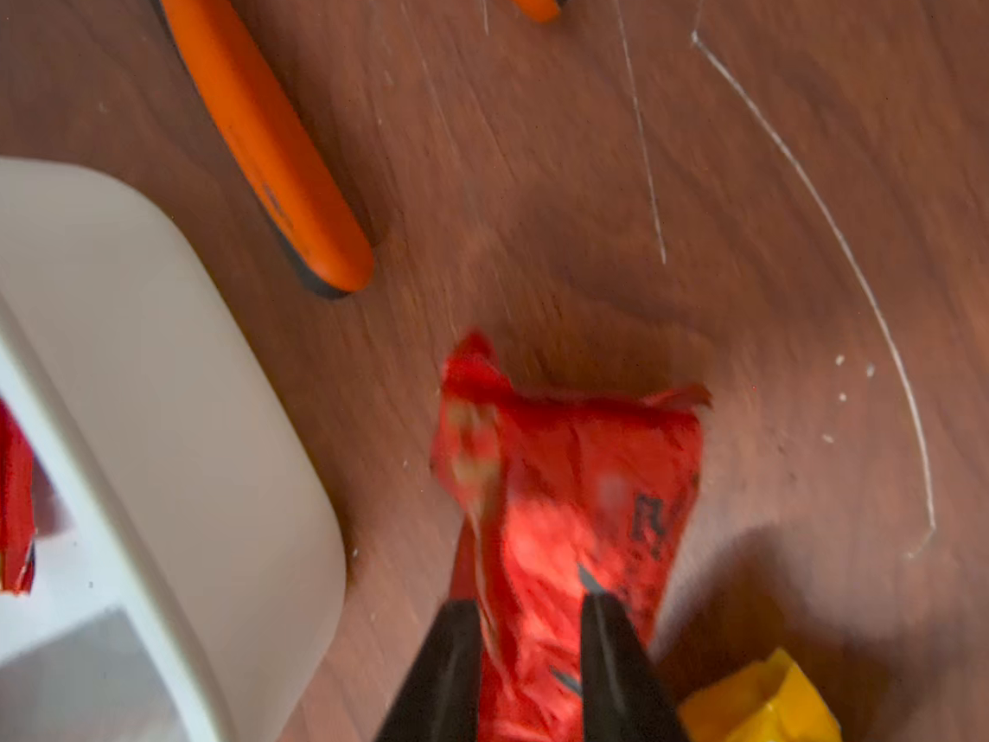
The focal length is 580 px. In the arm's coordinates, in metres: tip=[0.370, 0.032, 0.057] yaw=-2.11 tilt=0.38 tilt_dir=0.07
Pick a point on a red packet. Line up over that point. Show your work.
Red packet: pixel (568, 477)
Spot straight below the gripper: (556, 582)
Offset right in the image ~ 0.002 m
Offset up in the image ~ 0.019 m
Image right, in the arm's axes = (cos(yaw), sin(yaw)) = (cos(-2.11), sin(-2.11)) = (-0.513, -0.858)
Image up, in the arm's axes = (-sin(yaw), cos(yaw)) = (0.858, -0.513)
Move = offset right * image right + offset up * image up = 0.002 * (-0.513, -0.858) + 0.019 * (0.858, -0.513) = (0.015, -0.011) m
Goal = tip + move = (0.370, 0.032) + (0.015, -0.011) = (0.385, 0.021) m
Length of the move = sqrt(0.015**2 + (-0.011)**2) = 0.019 m
Lined up before moving (within 0.02 m)? 0.019 < 0.02, so yes
